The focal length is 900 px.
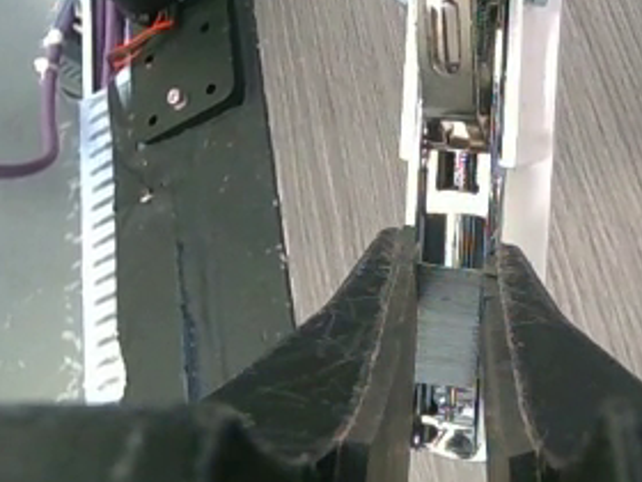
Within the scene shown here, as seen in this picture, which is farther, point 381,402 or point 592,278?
point 592,278

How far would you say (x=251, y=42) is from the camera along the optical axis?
47.3 centimetres

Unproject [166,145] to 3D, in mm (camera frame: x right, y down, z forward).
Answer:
(-80, -51, 488)

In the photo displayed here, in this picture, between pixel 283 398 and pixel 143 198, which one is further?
pixel 143 198

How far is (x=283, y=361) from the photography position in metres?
0.094

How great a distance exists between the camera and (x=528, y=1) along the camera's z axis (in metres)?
0.151

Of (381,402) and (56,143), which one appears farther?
(56,143)

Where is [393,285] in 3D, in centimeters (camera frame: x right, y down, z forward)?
(1.0, 0.6, 11.8)

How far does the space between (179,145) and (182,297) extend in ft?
0.271

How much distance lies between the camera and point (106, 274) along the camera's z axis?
487 millimetres

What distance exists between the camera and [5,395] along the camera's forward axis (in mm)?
506

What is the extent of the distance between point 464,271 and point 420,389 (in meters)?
0.026

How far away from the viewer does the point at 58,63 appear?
1.848 feet

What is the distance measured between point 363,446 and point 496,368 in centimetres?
2.3

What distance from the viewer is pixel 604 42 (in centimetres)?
34.8

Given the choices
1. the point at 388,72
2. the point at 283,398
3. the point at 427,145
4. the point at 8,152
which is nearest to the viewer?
the point at 283,398

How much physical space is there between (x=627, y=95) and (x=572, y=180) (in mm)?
40

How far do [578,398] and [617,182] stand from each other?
26.8 centimetres

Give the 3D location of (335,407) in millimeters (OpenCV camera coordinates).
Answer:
(2, 14, 81)

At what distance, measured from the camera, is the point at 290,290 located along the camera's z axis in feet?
1.360

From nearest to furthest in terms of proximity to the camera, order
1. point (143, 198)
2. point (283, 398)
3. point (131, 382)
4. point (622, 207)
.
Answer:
point (283, 398)
point (622, 207)
point (131, 382)
point (143, 198)

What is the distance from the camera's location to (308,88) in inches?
17.34
